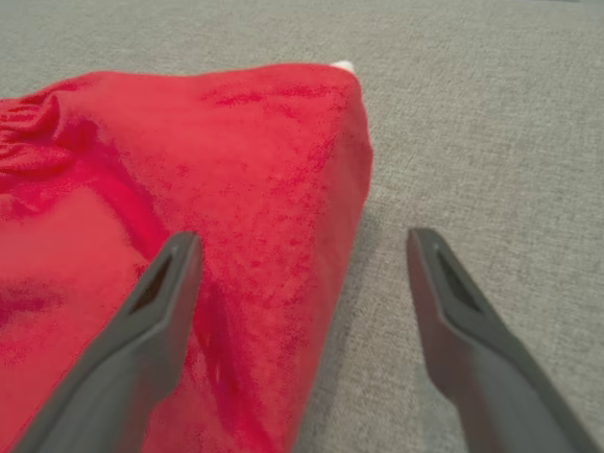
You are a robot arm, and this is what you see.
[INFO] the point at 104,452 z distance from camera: 6.6cm
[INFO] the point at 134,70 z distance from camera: 27.2cm
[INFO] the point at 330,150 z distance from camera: 12.2cm
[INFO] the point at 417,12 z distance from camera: 28.8cm
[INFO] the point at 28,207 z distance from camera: 13.6cm
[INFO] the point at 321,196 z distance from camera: 11.9cm
